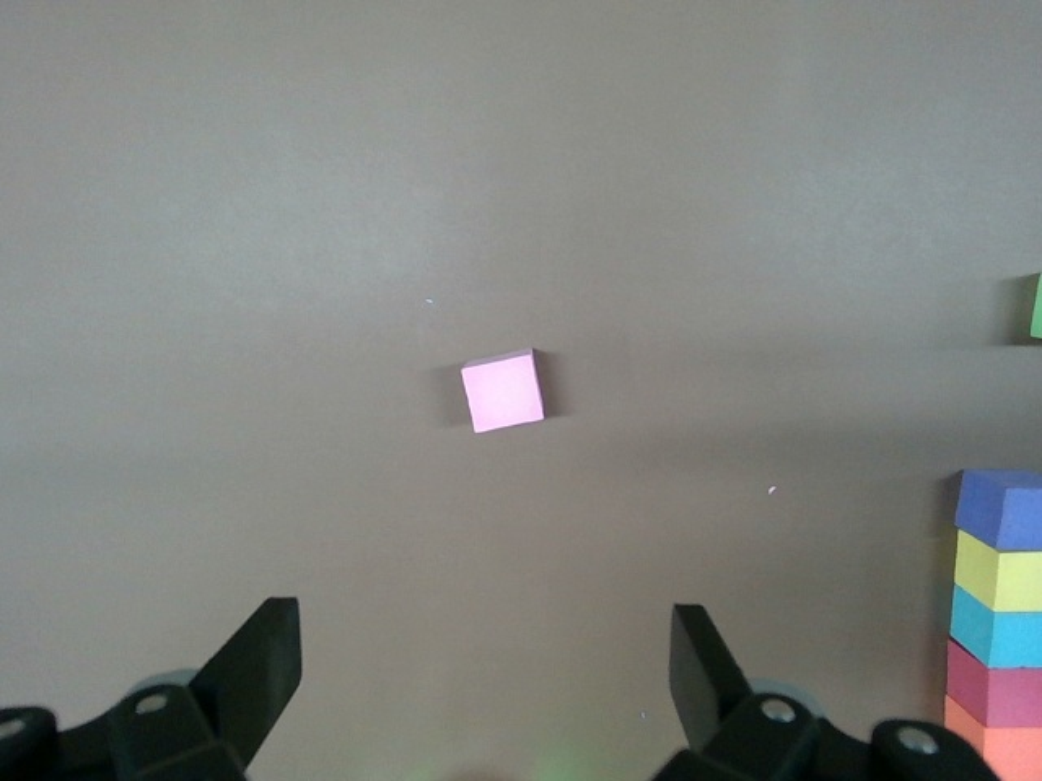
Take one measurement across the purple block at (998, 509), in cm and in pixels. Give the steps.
Physical size ≈ 7.5 cm
Opposite edges: (998, 471), (998, 549)
Size in pixels = 549 - 471 = 78 px
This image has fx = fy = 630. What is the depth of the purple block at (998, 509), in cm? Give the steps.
Depth = focal length · physical size / size in pixels = 630 · 7.5 / 78 = 60.6 cm
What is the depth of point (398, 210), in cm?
58.9
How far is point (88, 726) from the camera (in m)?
0.109
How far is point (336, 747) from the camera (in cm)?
70.2
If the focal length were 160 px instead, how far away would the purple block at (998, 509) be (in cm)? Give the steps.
Depth = focal length · physical size / size in pixels = 160 · 7.5 / 78 = 15.4 cm
